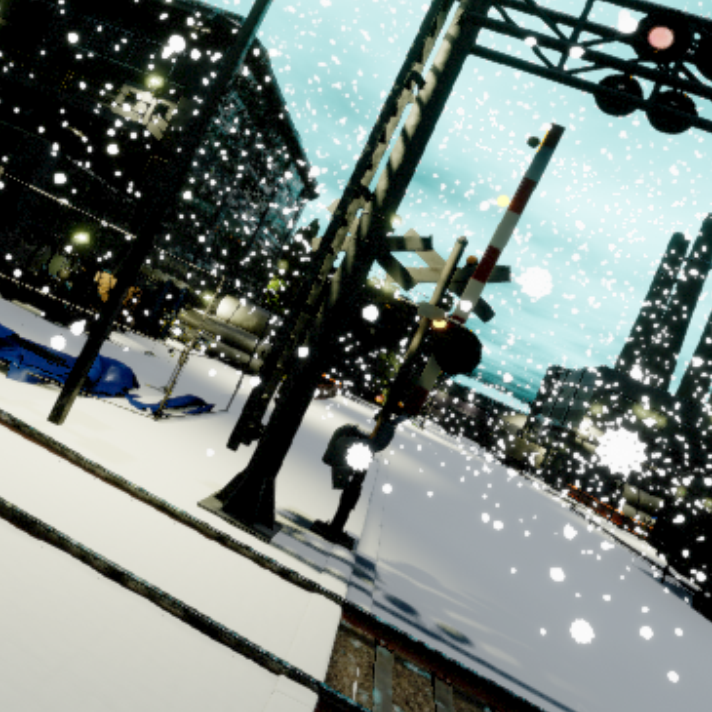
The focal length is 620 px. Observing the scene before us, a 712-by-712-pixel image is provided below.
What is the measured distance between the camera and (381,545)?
1242 cm

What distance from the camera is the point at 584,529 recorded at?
130 feet

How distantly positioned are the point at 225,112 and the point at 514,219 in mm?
23931

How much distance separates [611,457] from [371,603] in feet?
25.0

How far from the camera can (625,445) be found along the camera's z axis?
181 cm

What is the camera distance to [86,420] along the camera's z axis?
9672 millimetres

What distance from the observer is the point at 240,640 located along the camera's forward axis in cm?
538

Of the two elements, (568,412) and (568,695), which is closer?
(568,695)

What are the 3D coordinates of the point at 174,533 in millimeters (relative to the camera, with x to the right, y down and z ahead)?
(-2049, 1925, 7102)

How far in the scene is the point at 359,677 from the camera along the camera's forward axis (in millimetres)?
6548

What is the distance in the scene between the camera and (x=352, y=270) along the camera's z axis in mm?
8737

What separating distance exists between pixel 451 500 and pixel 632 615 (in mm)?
6845

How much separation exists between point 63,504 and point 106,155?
80.3 ft

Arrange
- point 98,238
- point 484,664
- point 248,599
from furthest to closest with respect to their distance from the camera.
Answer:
1. point 98,238
2. point 484,664
3. point 248,599

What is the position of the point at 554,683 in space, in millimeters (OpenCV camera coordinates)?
(2681, 4431, 9684)

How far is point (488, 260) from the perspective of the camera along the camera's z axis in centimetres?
1020

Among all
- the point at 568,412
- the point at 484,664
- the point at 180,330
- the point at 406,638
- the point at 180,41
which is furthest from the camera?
the point at 568,412

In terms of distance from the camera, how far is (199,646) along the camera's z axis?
17.0 feet

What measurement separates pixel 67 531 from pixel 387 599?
16.8ft

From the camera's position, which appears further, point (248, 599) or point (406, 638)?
point (406, 638)

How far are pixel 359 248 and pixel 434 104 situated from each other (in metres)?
2.38

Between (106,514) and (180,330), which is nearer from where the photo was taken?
(106,514)

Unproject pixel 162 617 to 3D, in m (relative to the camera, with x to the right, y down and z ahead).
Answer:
(-1.60, 2.09, 5.30)
